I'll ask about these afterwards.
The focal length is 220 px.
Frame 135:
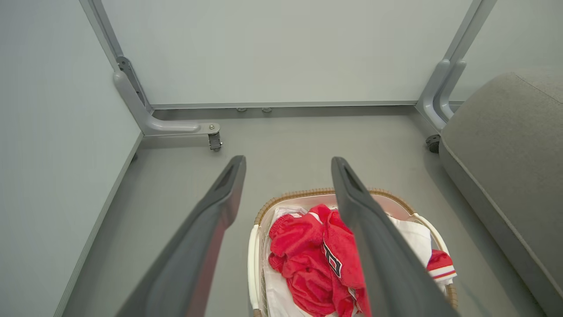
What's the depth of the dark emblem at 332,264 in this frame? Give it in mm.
~328 mm
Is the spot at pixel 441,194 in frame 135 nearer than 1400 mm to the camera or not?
Yes
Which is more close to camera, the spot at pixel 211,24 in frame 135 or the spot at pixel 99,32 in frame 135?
The spot at pixel 99,32 in frame 135
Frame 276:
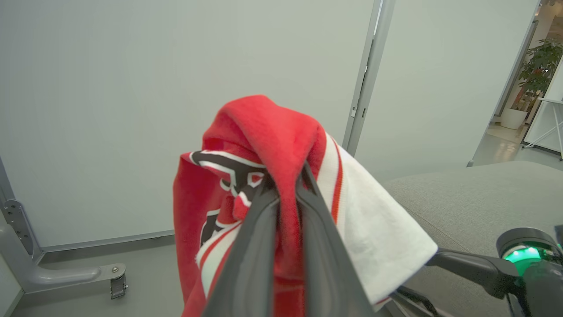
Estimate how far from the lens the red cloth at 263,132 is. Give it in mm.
~93 mm
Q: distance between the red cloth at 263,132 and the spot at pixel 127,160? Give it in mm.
~607 mm
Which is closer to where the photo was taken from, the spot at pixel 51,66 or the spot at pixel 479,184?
The spot at pixel 51,66
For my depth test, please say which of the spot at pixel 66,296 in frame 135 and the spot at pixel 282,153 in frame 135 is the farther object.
The spot at pixel 282,153 in frame 135
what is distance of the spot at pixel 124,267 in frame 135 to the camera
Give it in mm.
~437 mm
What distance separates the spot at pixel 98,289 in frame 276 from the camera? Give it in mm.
~546 mm
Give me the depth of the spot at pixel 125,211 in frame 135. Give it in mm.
~520 mm
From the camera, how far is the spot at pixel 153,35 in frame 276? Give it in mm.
~473 mm
